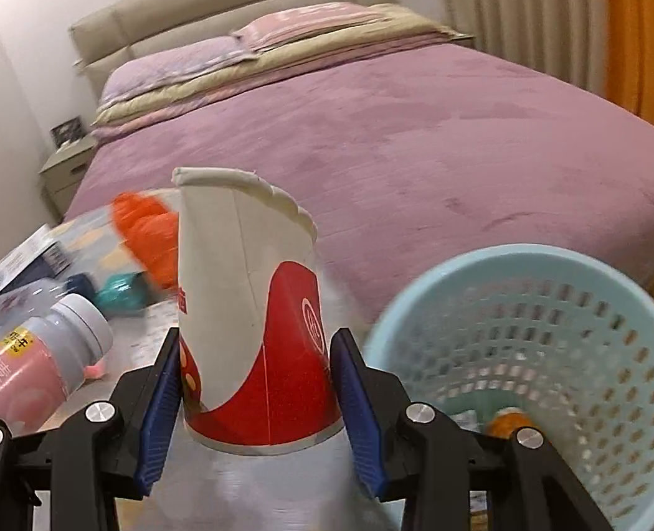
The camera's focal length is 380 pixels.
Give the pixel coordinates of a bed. 387,136
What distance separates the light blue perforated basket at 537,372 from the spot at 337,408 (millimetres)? 358 mm
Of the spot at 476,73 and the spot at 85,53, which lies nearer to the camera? The spot at 476,73
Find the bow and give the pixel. Bow not found
